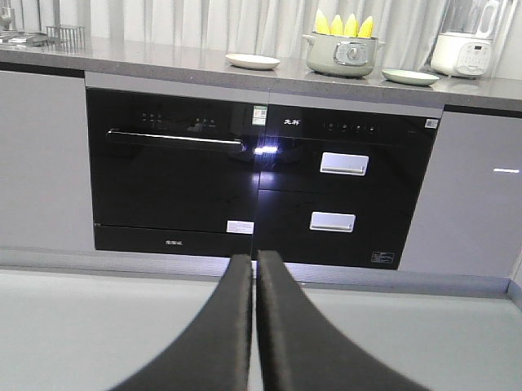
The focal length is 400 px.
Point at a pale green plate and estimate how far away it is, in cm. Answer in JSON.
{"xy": [411, 77], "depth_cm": 136.9}
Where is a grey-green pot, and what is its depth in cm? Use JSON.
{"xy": [342, 54], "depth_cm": 134.9}
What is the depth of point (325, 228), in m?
1.529
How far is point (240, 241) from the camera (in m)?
1.537
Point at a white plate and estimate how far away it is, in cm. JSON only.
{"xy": [252, 59], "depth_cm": 149.9}
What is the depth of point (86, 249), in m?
1.523
